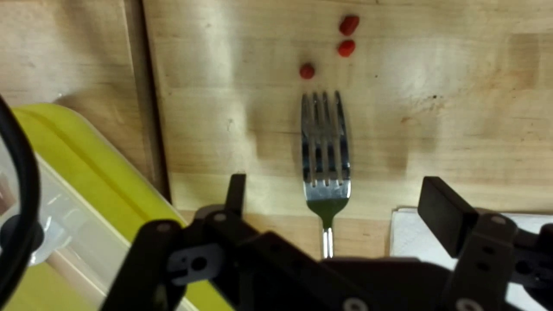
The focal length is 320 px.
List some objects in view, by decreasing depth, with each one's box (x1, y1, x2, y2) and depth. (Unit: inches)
white paper napkin: [390, 208, 553, 311], 7.8 in
silver metal fork: [301, 91, 351, 258], 7.0 in
small red candy: [299, 63, 315, 79], 6.5 in
yellow plastic container: [6, 104, 231, 311], 6.2 in
small red candy: [338, 40, 356, 57], 6.2 in
small red candy: [339, 15, 359, 36], 6.1 in

